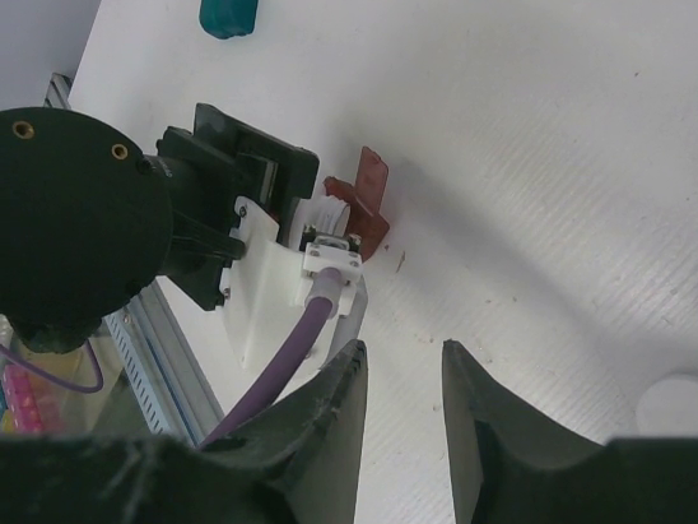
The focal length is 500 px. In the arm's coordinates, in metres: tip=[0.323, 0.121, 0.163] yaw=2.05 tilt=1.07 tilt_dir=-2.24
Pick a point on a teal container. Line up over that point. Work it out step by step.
Teal container: pixel (229, 10)
Going straight down, the gripper lands at: (567, 335)
Error right in the image ~ -0.285 m
Error up in the image ~ 0.275 m
Image right, in the arm's axes = (cos(yaw), sin(yaw)) = (cos(2.05), sin(2.05)) = (-0.461, 0.887)
Image up, in the arm's axes = (-sin(yaw), cos(yaw)) = (-0.887, -0.461)
Move = error right * image right + error up * image up = -0.285 * (-0.461, 0.887) + 0.275 * (-0.887, -0.461) = (-0.113, -0.380) m
Goal = tip + move = (0.323, 0.121) + (-0.113, -0.380) = (0.210, -0.259) m
Length of the move = sqrt((-0.113)**2 + (-0.380)**2) = 0.396 m
Lined up already (within 0.02 m)? 0.396 >= 0.02, so no
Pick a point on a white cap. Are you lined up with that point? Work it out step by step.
White cap: pixel (688, 397)
Going straight down, the gripper lands at: (567, 335)
Error right in the image ~ 0.058 m
Error up in the image ~ -0.027 m
Image right, in the arm's axes = (cos(yaw), sin(yaw)) = (cos(2.05), sin(2.05)) = (-0.461, 0.887)
Image up, in the arm's axes = (-sin(yaw), cos(yaw)) = (-0.887, -0.461)
Move = error right * image right + error up * image up = 0.058 * (-0.461, 0.887) + (-0.027) * (-0.887, -0.461) = (-0.003, 0.064) m
Goal = tip + move = (0.323, 0.121) + (-0.003, 0.064) = (0.320, 0.185) m
Length of the move = sqrt((-0.003)**2 + 0.064**2) = 0.064 m
Lined up (within 0.02 m)? 0.064 >= 0.02, so no
